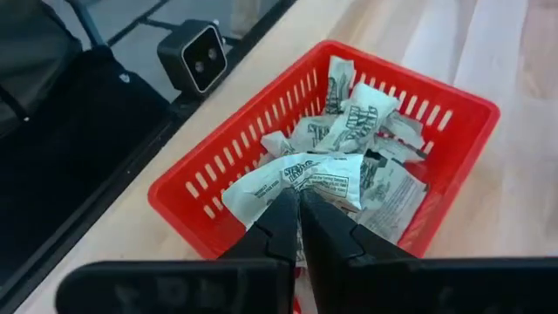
### Where along the depth axis is the point at (300, 117), counting from the camera, in cm? Use a full sentence.
In this image, the depth of the point at (300, 117) is roughly 20.1 cm.

### Where along the depth axis is the point at (475, 117), counting from the camera, in cm? Use a full sentence.
In this image, the depth of the point at (475, 117) is roughly 15.3 cm.

### Where along the depth axis is the point at (352, 109), counting from the camera, in cm? Use a full sentence.
In this image, the depth of the point at (352, 109) is roughly 17.0 cm.

### Where along the depth axis is the point at (506, 271), counting from the camera, in cm? Use a full sentence.
In this image, the depth of the point at (506, 271) is roughly 3.6 cm.

